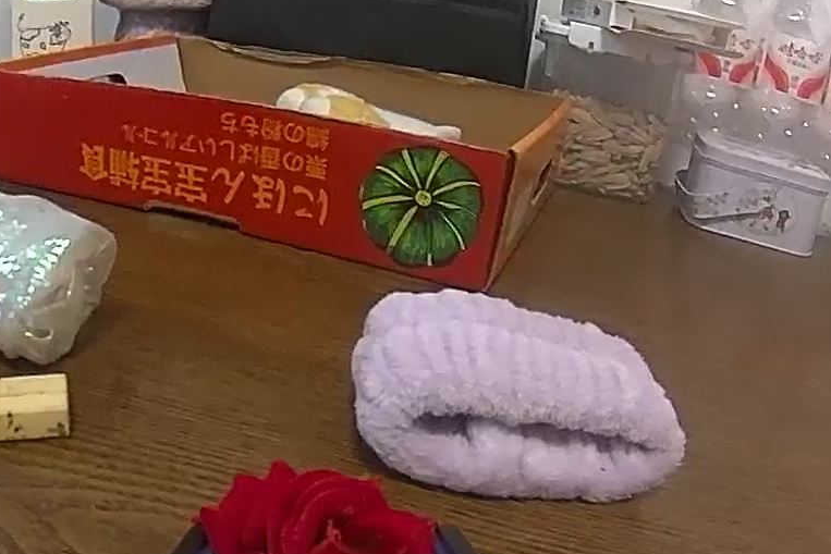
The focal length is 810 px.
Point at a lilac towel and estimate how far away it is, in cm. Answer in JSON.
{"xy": [496, 396], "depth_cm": 22.6}
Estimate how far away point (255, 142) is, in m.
0.389
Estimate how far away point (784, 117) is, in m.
0.554
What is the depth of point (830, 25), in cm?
54.1
